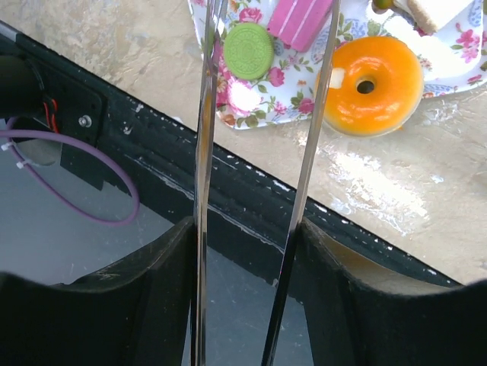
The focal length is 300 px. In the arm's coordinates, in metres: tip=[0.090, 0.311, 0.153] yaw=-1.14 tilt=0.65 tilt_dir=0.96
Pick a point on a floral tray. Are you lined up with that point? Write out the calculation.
Floral tray: at (452, 55)
Spot straight below the gripper: (302, 161)
Offset right in the picture ≈ 0.101 m
Offset up in the picture ≈ 0.086 m
Picture right, in the arm's axes = (cos(yaw), sin(yaw)) = (cos(-1.14), sin(-1.14)) = (0.418, -0.909)
Picture up, in the arm's axes = (-sin(yaw), cos(yaw)) = (0.909, 0.418)
Move = offset right × picture right + offset up × picture up = 0.101 × (0.418, -0.909) + 0.086 × (0.909, 0.418) = (0.120, -0.056) m
Goal = tip + move = (0.090, 0.311) + (0.120, -0.056) = (0.210, 0.255) m
Length of the move = √(0.120² + (-0.056)²) = 0.132 m
Lined up (within 0.02 m)? 0.132 ≥ 0.02, so no
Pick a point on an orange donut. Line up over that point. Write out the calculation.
Orange donut: at (376, 83)
Spot straight below the gripper: (302, 161)
Offset right in the picture ≈ 0.053 m
Offset up in the picture ≈ 0.066 m
Picture right, in the arm's axes = (cos(yaw), sin(yaw)) = (cos(-1.14), sin(-1.14)) = (0.418, -0.909)
Picture up, in the arm's axes = (-sin(yaw), cos(yaw)) = (0.909, 0.418)
Move = offset right × picture right + offset up × picture up = 0.053 × (0.418, -0.909) + 0.066 × (0.909, 0.418) = (0.082, -0.021) m
Goal = tip + move = (0.090, 0.311) + (0.082, -0.021) = (0.172, 0.290) m
Length of the move = √(0.082² + (-0.021)²) = 0.085 m
Lined up before the move (within 0.02 m)? 0.085 ≥ 0.02, so no
